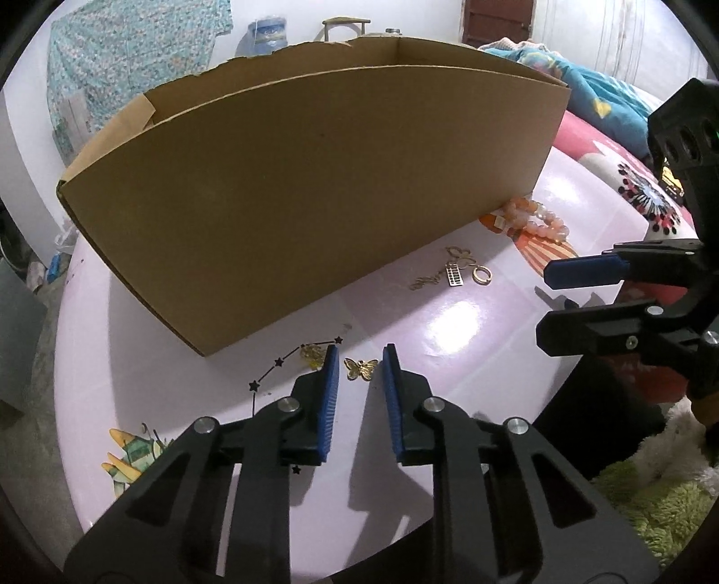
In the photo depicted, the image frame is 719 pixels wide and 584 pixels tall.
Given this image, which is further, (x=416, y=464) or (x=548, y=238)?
(x=548, y=238)

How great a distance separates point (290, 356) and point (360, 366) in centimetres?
3.5

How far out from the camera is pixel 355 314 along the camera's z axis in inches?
5.76

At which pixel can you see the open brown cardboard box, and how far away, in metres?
(315, 189), 0.094 metres

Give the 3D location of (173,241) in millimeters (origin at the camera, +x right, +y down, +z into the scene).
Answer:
(-62, -15, 75)

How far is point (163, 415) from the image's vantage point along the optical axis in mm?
107

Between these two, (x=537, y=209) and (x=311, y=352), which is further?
(x=537, y=209)

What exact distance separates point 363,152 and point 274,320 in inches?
3.73

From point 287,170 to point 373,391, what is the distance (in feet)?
0.33

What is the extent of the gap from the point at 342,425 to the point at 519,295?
0.13 meters

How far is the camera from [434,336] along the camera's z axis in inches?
5.46

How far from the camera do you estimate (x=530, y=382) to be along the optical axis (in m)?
0.12

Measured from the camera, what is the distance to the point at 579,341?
8.0 cm

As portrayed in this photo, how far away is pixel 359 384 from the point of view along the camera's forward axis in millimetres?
124

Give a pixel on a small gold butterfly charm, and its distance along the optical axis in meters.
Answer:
(361, 369), 0.129 meters

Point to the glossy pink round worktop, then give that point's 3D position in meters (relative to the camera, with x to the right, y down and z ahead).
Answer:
(454, 324), at (0.050, 0.021, 0.143)

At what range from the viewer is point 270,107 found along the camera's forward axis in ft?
0.20

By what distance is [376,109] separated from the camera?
0.260ft

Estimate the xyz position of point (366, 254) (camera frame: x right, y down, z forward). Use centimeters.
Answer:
(0.3, -1.7, 14.4)

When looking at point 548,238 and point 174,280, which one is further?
point 548,238
